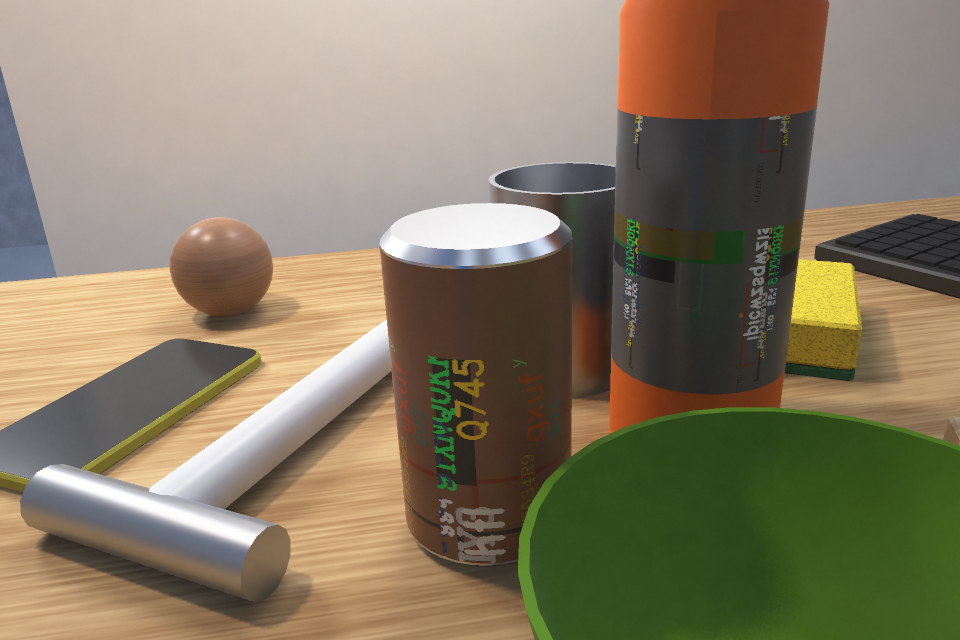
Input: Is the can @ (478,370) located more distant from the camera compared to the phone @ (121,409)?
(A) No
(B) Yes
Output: A
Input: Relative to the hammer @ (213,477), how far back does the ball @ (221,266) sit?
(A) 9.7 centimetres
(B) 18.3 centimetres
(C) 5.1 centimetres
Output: B
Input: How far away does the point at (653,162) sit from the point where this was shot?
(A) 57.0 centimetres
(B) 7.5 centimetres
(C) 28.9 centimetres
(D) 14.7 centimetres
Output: C
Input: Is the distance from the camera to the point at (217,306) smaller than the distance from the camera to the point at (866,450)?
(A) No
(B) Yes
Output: A
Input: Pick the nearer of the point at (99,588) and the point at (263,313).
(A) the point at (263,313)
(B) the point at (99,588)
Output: B
